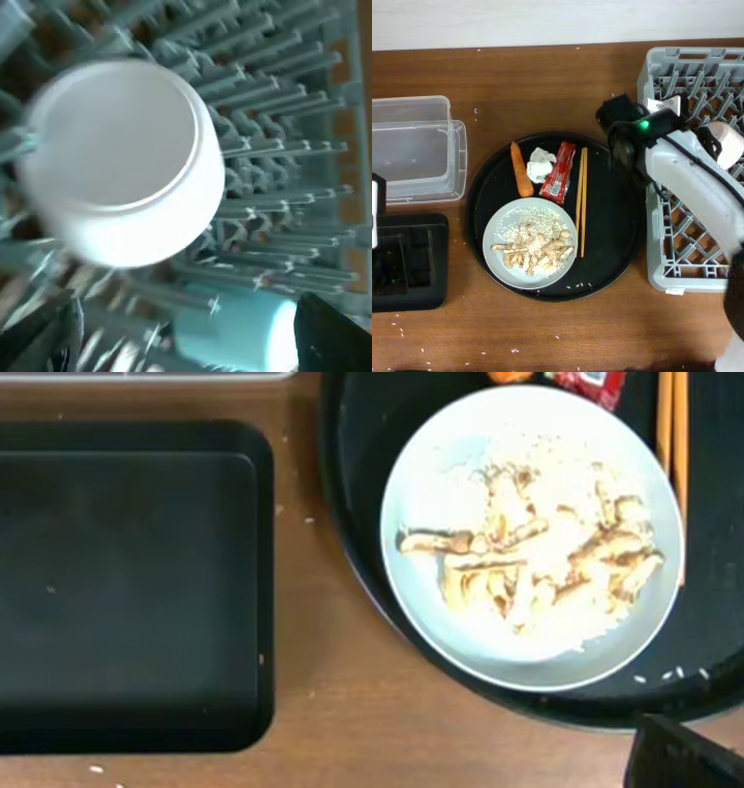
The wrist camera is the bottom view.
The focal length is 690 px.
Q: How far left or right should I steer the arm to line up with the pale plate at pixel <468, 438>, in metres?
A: 0.104 metres to the right.
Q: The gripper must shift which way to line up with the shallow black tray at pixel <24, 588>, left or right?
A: Left.
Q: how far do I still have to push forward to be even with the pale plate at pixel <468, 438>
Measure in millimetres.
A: 341 millimetres.
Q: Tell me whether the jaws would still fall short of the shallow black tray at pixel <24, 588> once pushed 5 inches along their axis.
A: Yes.
